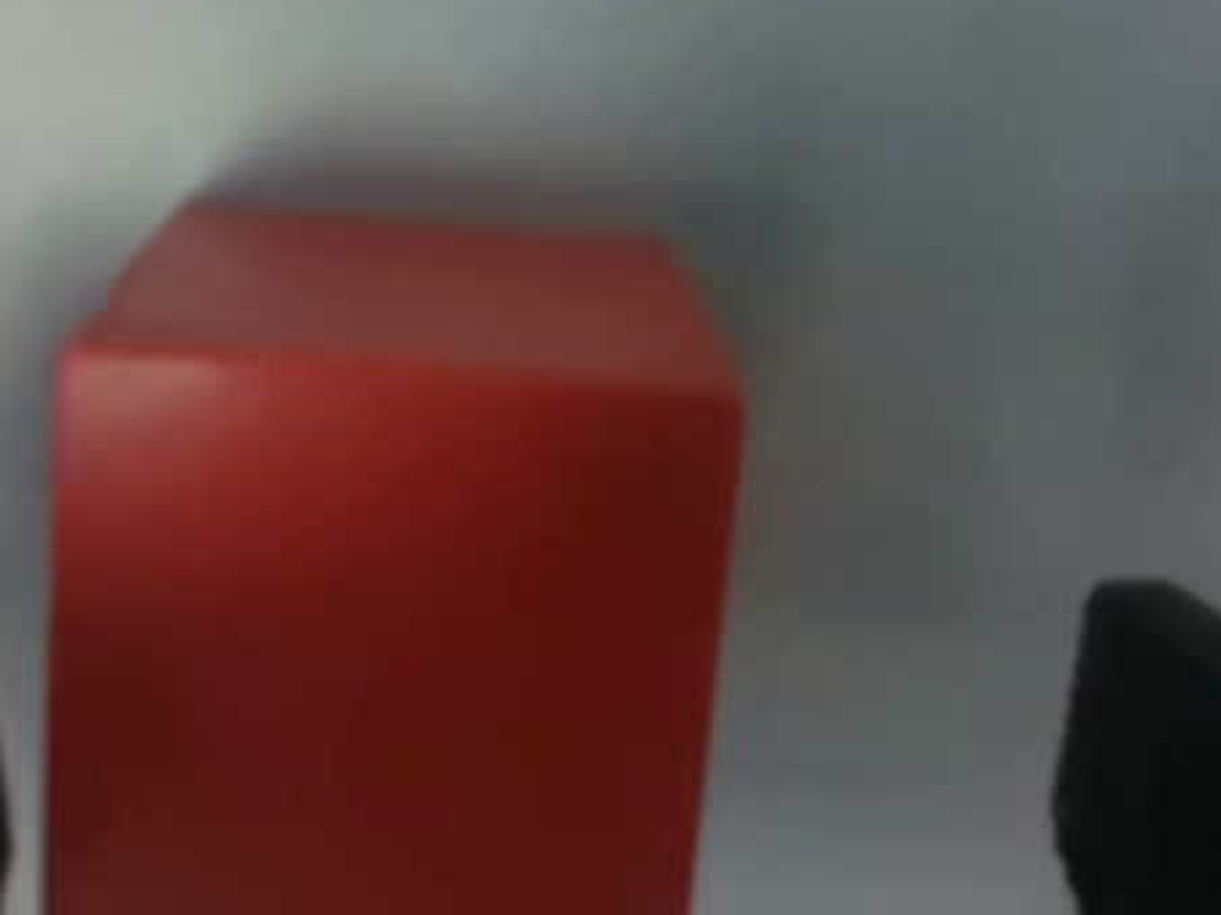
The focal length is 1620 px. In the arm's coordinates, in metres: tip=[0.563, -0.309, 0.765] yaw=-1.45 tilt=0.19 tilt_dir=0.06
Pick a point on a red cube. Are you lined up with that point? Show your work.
Red cube: at (403, 433)
Going straight down, the gripper lands at: (511, 694)
Error right in the picture ≈ -0.007 m
Error up in the picture ≈ 0.025 m
Picture right, in the arm's axes = (cos(yaw), sin(yaw)) = (cos(-1.45), sin(-1.45)) = (0.121, -0.993)
Picture up, in the arm's axes = (-sin(yaw), cos(yaw)) = (0.993, 0.121)
Move = error right * picture right + error up * picture up = -0.007 * (0.121, -0.993) + 0.025 * (0.993, 0.121) = (0.024, 0.010) m
Target = tip + move = (0.563, -0.309) + (0.024, 0.010) = (0.587, -0.299) m
Distance to move = sqrt(0.024^2 + 0.010^2) = 0.026 m
Lined up (within 0.02 m)? 0.026 >= 0.02, so no
